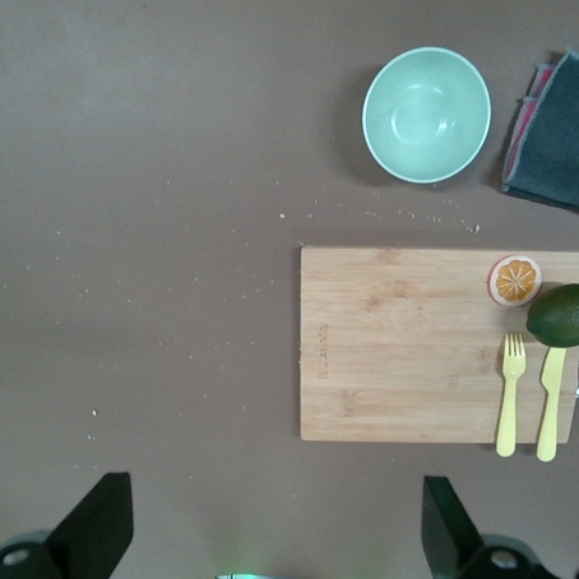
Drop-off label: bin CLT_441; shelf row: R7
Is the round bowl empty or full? The bowl is empty.
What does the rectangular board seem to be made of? Light-coloured wood or bamboo
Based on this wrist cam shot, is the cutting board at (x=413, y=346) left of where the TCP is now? no
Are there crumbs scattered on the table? Yes, small pale crumbs are scattered across the table.
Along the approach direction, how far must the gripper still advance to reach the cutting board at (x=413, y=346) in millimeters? roughly 401 mm
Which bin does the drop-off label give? The drop-off label gives bin CLT_441.
